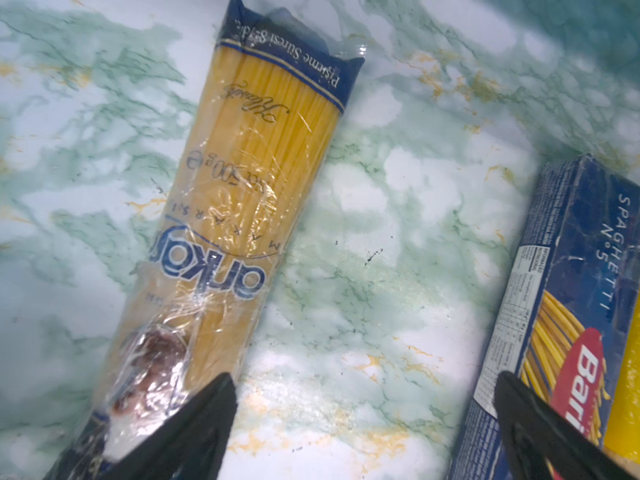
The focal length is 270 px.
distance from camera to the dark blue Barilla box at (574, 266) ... 131 millimeters
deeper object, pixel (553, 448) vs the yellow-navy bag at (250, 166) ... the yellow-navy bag at (250, 166)
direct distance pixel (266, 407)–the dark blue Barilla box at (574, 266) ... 196 millimeters
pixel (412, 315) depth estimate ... 170 millimeters
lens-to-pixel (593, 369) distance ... 127 millimeters
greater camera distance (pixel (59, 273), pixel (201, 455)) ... pixel (59, 273)
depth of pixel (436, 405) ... 169 millimeters
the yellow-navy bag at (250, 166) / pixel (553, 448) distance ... 147 millimeters
